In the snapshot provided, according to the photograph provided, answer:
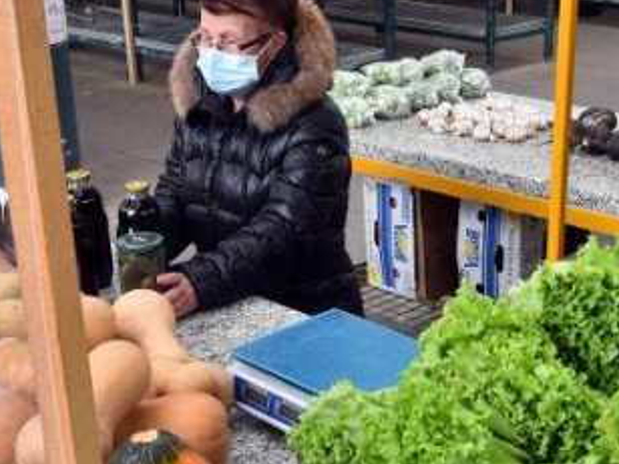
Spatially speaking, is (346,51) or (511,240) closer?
(511,240)

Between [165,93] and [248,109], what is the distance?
7405 mm

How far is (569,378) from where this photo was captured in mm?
1461

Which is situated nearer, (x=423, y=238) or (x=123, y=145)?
(x=423, y=238)

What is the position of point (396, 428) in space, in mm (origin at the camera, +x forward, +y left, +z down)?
(1391, -105, 236)

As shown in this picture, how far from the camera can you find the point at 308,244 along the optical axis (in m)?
3.29

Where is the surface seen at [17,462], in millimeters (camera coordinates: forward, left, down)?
(1693, 408, 327)

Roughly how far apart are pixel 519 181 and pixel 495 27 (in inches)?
291

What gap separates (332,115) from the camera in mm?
3311

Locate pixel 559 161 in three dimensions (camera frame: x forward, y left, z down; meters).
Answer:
(3.16, -0.68, -0.19)

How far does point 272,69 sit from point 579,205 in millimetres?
1440

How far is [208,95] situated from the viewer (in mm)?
3394

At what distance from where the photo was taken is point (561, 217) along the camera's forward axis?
3219 mm

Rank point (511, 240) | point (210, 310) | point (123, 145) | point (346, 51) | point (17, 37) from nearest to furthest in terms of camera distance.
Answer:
point (17, 37), point (210, 310), point (511, 240), point (123, 145), point (346, 51)

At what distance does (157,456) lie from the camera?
71.6 inches

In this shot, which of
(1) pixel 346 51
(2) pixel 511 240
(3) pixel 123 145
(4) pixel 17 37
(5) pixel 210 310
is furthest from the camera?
(1) pixel 346 51

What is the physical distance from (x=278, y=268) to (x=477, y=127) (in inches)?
75.9

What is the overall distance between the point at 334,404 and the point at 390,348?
70 cm

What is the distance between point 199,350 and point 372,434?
51.3 inches

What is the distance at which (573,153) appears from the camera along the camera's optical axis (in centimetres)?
460

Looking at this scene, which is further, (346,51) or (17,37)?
(346,51)

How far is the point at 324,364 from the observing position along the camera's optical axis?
224 centimetres

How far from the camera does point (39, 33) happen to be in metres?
1.29
